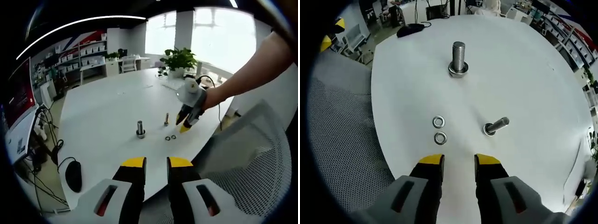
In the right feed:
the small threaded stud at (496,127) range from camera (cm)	11
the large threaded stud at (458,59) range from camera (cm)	14
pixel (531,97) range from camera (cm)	17
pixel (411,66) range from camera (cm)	19
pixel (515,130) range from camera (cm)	15
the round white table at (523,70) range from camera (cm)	19
